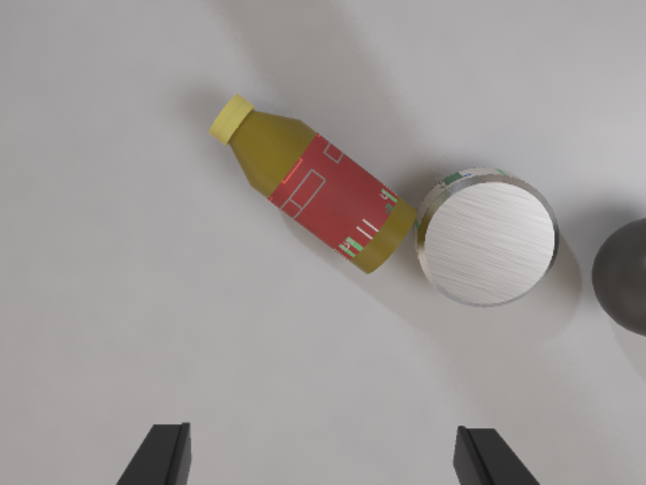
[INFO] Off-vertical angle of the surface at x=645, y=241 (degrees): 27°
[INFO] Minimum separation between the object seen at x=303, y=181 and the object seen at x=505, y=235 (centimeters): 0.5 centimetres
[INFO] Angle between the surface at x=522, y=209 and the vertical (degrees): 90°
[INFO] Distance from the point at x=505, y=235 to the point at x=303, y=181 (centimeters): 12.7 centimetres
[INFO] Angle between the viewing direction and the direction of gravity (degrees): 16°
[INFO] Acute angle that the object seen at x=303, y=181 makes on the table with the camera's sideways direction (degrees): 38°
